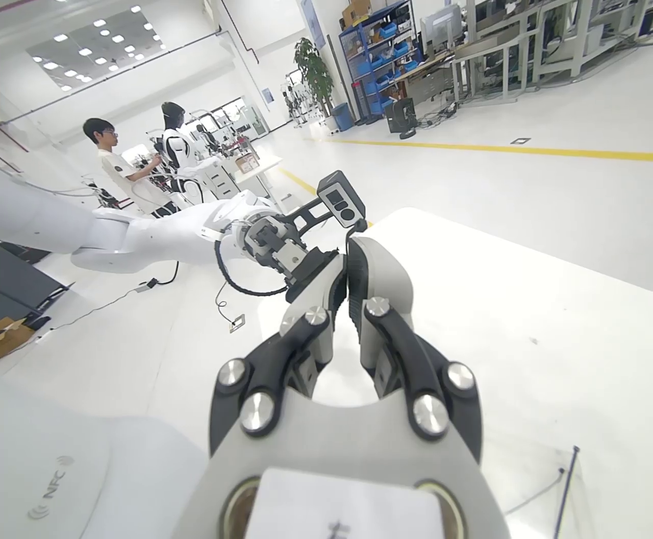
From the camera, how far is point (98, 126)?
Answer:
198 cm.
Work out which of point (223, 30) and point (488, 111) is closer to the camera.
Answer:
Point (488, 111).
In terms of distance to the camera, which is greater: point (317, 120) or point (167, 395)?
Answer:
Point (317, 120).
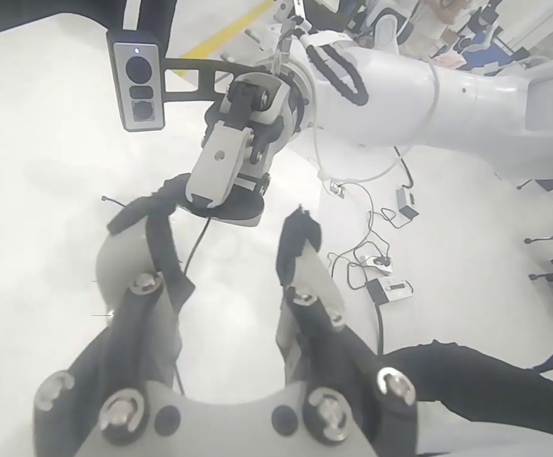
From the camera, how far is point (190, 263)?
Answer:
34 cm.
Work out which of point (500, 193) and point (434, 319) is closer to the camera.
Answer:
Point (434, 319).
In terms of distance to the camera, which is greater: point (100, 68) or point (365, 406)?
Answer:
Point (100, 68).
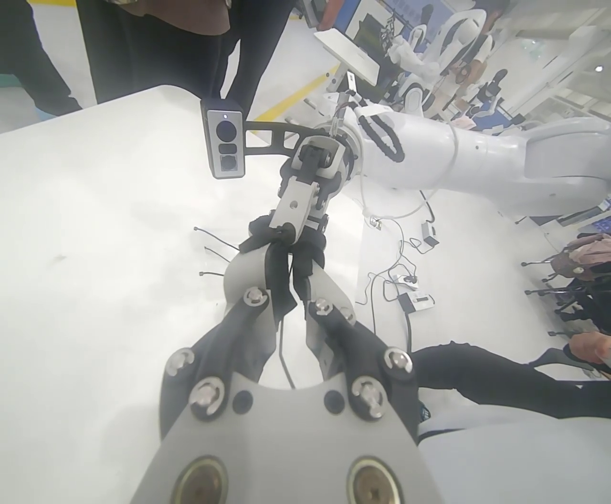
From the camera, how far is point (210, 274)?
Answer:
33 cm.
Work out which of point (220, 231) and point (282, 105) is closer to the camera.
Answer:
Point (220, 231).
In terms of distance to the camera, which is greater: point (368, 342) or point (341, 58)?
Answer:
Point (341, 58).
